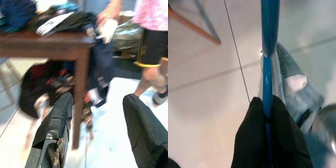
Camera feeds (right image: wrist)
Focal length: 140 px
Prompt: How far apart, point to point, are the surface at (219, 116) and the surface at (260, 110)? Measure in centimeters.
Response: 60.8

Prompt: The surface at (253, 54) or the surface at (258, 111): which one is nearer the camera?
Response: surface at (258, 111)

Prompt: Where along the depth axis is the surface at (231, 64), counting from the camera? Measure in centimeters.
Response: 64.3

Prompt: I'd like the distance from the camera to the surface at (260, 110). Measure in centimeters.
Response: 8.0

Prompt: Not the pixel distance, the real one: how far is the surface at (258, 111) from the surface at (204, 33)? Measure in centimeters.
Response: 59.4

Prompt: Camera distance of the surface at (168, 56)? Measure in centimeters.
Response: 72.7

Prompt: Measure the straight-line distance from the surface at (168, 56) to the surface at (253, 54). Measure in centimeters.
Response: 44.4

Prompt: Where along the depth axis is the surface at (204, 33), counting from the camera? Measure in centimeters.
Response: 59.3

